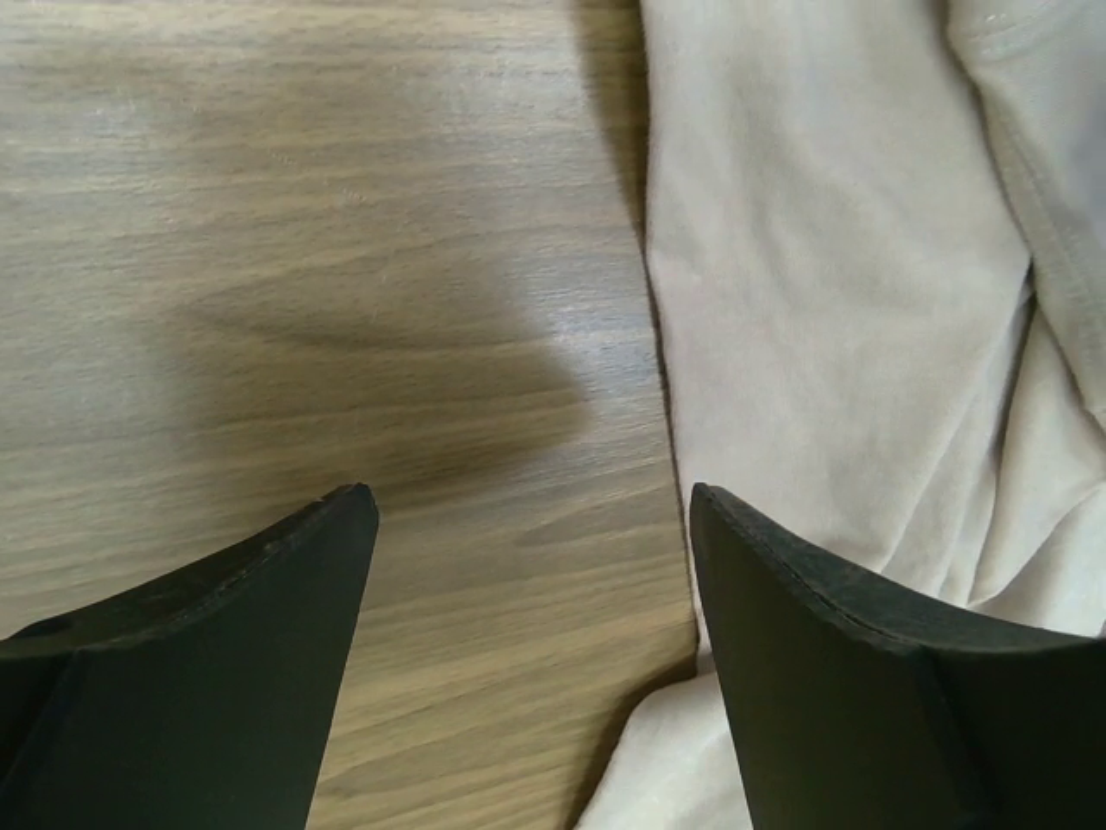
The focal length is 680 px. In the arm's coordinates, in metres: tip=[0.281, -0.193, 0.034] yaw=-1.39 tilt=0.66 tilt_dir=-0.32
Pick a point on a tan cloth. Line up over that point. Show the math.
Tan cloth: at (832, 294)
Where the gripper would land: (505, 466)
Gap right in the picture ≈ 0.092 m
Gap up in the picture ≈ 0.037 m
Picture right, in the arm's axes = (cos(yaw), sin(yaw)) = (cos(-1.39), sin(-1.39)) = (0.180, -0.984)
Picture up, in the arm's axes = (-sin(yaw), cos(yaw)) = (0.984, 0.180)
Move = gap right · picture right + gap up · picture up = 0.092 · (0.180, -0.984) + 0.037 · (0.984, 0.180) = (0.053, -0.084) m
Target = tip + move = (0.281, -0.193) + (0.053, -0.084) = (0.334, -0.277) m
Length of the move = √(0.053² + (-0.084)²) = 0.099 m
Lined up to begin with (within 0.02 m)? 0.099 ≥ 0.02, so no
